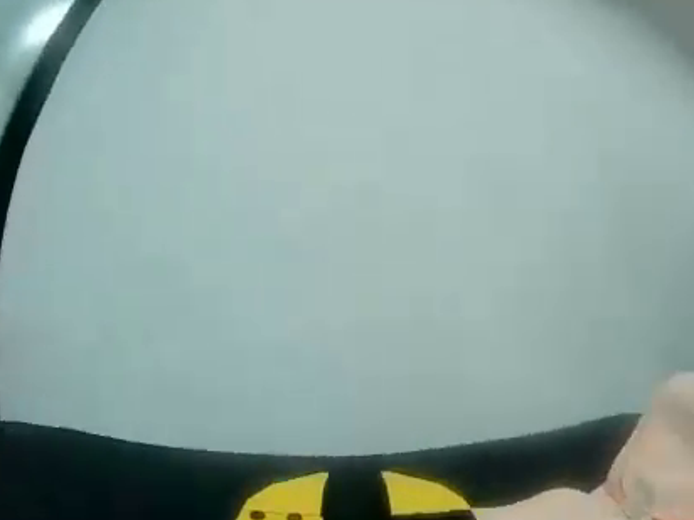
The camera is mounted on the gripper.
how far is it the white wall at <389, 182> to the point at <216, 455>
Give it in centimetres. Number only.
46.9
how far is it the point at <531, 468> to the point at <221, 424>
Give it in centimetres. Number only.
41.4
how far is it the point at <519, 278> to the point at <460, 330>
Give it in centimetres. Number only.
14.4
